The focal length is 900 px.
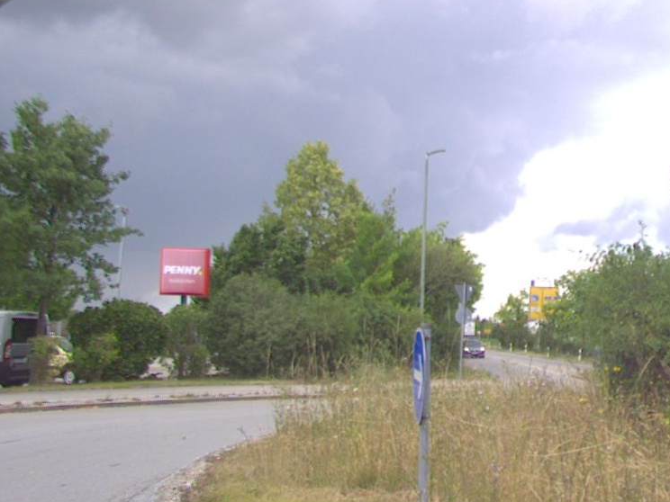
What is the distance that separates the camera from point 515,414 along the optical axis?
304 inches

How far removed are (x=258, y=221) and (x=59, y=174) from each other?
1412 centimetres

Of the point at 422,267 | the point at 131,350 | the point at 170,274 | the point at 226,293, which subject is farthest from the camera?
the point at 422,267

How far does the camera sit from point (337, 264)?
36535 millimetres

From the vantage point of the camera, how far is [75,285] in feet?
81.6

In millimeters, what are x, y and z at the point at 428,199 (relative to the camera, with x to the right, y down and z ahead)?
(3473, -1859, 33349)

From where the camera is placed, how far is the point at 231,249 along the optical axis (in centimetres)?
3413

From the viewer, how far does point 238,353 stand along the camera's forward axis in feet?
88.7

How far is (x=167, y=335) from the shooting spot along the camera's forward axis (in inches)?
1070

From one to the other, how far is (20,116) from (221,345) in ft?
25.5

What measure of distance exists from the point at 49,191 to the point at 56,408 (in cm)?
838

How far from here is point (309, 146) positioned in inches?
1500

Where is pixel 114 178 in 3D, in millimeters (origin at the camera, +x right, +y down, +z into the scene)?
(-5813, -1898, 26649)

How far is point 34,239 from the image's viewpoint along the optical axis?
24.5m

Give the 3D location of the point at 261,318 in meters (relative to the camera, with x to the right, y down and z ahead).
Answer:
(-2.02, 1.93, 27.23)

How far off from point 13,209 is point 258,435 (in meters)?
13.6

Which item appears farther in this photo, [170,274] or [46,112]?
[170,274]

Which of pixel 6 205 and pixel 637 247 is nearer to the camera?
pixel 637 247

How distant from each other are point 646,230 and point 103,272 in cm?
2001

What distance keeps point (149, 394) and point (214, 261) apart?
40.6 ft

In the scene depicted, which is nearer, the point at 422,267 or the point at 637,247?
the point at 637,247

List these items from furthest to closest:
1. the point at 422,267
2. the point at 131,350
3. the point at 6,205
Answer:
1. the point at 422,267
2. the point at 131,350
3. the point at 6,205

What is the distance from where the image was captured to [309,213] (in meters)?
37.2
